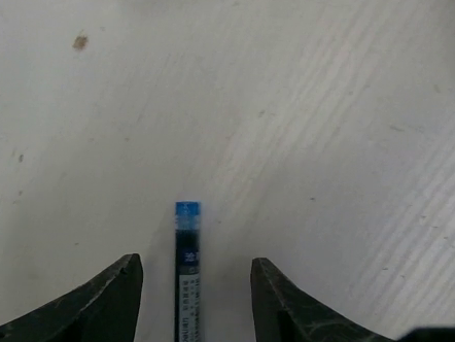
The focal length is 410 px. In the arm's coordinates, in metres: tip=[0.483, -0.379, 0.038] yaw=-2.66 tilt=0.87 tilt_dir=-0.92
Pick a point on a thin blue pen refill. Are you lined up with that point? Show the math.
Thin blue pen refill: pixel (187, 310)
Where the gripper would land, going straight down: (200, 262)
Error right in the picture ~ -0.004 m
Error up in the picture ~ -0.019 m
Picture right, in the arm's axes = (cos(yaw), sin(yaw)) = (cos(-2.66), sin(-2.66)) = (-0.886, -0.463)
Picture up, in the arm's axes = (-sin(yaw), cos(yaw)) = (0.463, -0.886)
Move = error right * picture right + error up * picture up = -0.004 * (-0.886, -0.463) + (-0.019) * (0.463, -0.886) = (-0.005, 0.019) m
Goal = tip + move = (0.483, -0.379) + (-0.005, 0.019) = (0.478, -0.360) m
Distance to move = sqrt((-0.005)**2 + 0.019**2) = 0.01965 m
Lined up (within 0.02 m)? 0.01965 < 0.02, so yes
